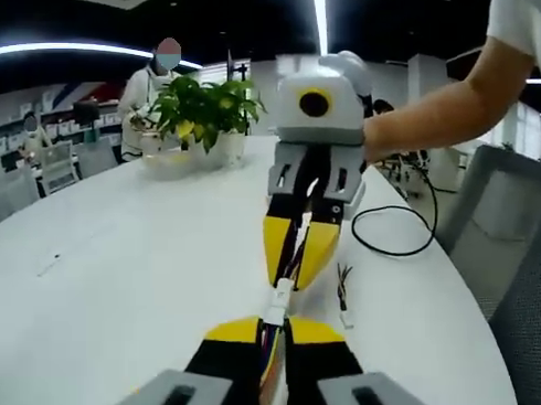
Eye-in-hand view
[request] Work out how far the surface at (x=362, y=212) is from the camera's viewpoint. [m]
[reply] Approximately 0.389 m
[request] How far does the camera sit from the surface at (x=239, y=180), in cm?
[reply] Approximately 61.1 cm
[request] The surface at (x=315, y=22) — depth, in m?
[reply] Approximately 3.160 m
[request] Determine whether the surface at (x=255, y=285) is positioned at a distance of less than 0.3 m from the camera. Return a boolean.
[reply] True
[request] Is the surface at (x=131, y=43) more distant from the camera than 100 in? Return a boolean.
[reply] True
